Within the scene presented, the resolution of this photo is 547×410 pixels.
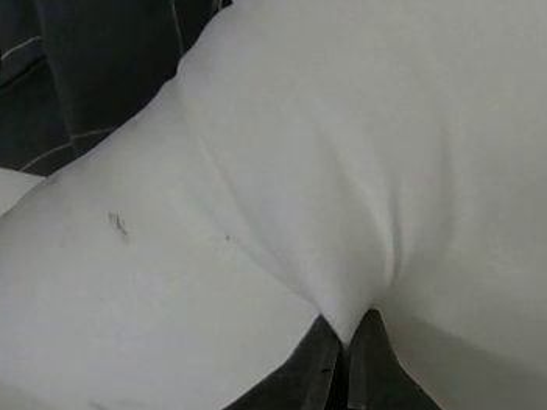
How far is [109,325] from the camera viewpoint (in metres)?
0.17

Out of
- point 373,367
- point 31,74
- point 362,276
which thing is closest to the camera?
point 373,367

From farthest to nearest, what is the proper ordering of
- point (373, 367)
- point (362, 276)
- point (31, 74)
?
point (31, 74), point (362, 276), point (373, 367)

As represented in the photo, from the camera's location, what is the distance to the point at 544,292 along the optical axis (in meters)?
0.14

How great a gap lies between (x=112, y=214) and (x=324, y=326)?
0.07 metres

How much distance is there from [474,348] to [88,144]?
261 mm

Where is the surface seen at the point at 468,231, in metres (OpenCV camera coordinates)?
(0.047, 0.006, 0.143)

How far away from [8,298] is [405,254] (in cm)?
11.5

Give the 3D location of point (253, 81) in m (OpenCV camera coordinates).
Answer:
(-0.004, -0.029, 0.151)

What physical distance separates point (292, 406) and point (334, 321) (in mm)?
52

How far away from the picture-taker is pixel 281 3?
0.15m

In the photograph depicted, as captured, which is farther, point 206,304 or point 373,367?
point 206,304

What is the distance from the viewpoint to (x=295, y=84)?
0.15m

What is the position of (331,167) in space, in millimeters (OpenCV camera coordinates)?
(14, -9, 144)

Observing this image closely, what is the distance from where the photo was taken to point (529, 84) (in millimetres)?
141

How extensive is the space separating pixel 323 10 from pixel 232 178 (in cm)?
4.5

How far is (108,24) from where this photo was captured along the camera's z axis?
34.4 cm

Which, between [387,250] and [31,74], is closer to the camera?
[387,250]

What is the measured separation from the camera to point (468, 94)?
14.3 centimetres

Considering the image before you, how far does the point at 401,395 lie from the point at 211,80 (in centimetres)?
9.6

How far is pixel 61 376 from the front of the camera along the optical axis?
0.18 metres

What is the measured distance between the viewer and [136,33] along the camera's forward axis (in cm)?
33.8

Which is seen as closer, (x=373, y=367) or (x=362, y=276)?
(x=373, y=367)
